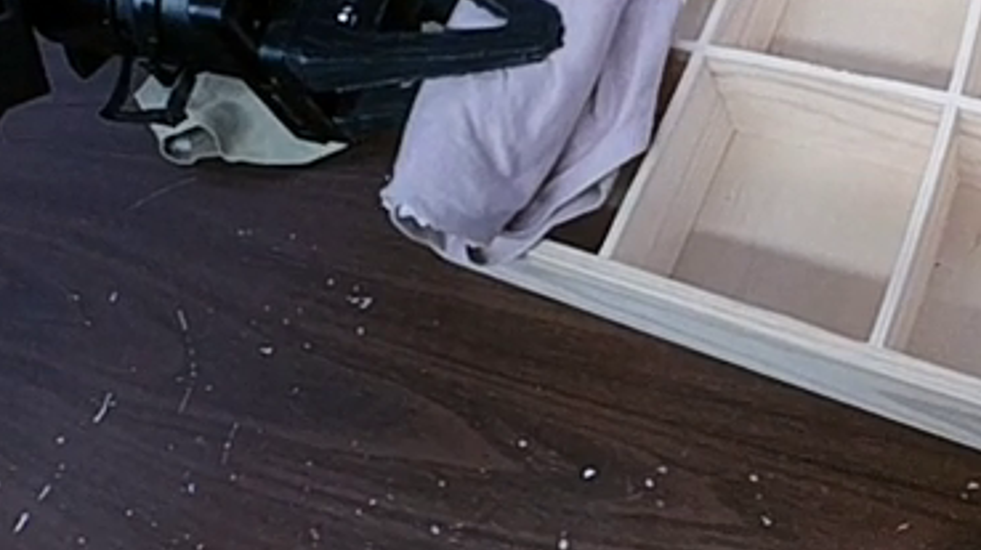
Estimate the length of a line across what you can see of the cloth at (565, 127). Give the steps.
Physical size ≈ 6.7 cm
Edges: (436, 80), (636, 153)
Size in pixels = √((636 - 436)² + (153 - 80)²) = 213 px
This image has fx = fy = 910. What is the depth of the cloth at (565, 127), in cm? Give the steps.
Depth = focal length × physical size / size in pixels = 910 × 6.7 / 213 = 28.6 cm
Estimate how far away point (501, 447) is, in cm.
31.1
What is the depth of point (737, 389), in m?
0.280
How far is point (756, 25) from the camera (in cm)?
31.8
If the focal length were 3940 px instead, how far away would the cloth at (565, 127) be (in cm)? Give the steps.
Depth = focal length × physical size / size in pixels = 3940 × 6.7 / 213 = 123.9 cm
